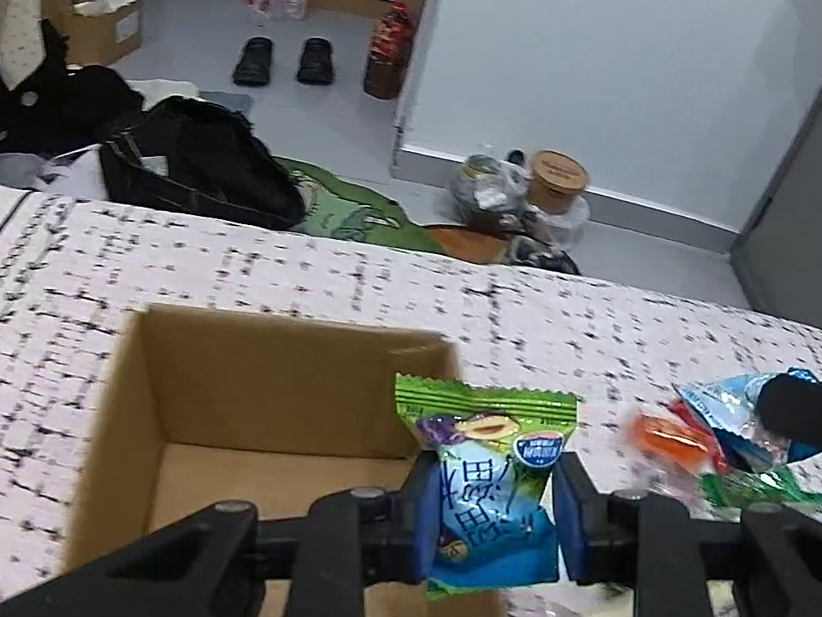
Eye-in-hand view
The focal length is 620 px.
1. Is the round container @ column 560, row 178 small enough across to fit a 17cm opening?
Yes
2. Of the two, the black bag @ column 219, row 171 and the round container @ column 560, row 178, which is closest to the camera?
black bag
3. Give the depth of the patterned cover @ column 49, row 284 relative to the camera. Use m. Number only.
0.354
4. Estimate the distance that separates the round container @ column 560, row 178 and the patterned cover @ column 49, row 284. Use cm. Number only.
109.3
